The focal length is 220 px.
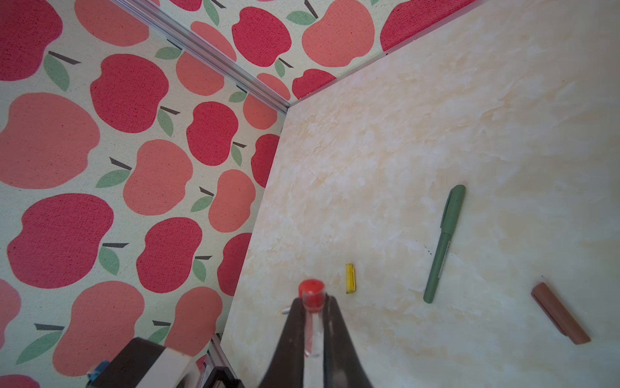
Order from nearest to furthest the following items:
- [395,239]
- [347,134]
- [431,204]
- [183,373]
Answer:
[183,373]
[431,204]
[395,239]
[347,134]

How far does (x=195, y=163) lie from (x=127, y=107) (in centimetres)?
19.3

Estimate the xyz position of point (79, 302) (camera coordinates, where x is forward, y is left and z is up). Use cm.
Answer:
(47.8, 51.1, -23.7)

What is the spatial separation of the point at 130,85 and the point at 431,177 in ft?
2.29

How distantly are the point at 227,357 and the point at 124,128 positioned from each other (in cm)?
59.3

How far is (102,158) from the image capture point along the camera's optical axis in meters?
0.50

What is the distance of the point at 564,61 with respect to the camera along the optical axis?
0.785 ft

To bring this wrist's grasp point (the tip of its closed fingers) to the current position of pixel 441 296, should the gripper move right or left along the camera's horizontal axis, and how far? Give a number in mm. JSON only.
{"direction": "right", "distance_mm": 153}

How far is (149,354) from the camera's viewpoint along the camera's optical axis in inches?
4.82

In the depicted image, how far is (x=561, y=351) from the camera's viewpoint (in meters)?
0.18

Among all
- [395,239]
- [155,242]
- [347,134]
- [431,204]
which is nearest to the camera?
[431,204]

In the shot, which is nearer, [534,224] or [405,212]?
[534,224]

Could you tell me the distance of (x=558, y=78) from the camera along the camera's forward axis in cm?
23.9

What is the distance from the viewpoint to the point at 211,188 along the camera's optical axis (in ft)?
2.15

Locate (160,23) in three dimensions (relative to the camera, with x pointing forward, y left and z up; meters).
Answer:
(0.563, 0.395, 0.397)

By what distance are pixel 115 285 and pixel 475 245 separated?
72.4 cm

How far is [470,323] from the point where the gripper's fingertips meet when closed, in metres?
0.23

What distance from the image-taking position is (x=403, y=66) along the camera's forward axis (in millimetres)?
414

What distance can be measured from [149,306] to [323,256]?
491mm

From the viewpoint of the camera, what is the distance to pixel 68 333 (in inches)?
18.46

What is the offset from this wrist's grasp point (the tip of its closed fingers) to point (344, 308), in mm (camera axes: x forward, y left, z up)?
(251, -52, -131)

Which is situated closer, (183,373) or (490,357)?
(183,373)

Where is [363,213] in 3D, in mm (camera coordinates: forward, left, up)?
(377, -91, -42)

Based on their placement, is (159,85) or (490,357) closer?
(490,357)

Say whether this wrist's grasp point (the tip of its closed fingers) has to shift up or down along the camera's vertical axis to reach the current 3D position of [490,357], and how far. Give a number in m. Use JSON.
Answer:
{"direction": "down", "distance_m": 0.103}

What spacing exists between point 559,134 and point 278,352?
0.33 metres

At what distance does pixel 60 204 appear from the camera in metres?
0.46
